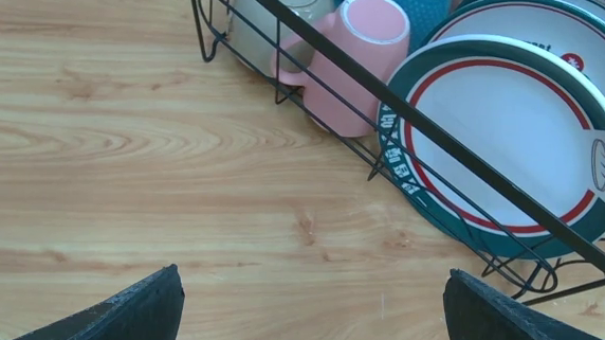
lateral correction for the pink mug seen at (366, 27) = right
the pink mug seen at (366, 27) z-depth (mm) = 354
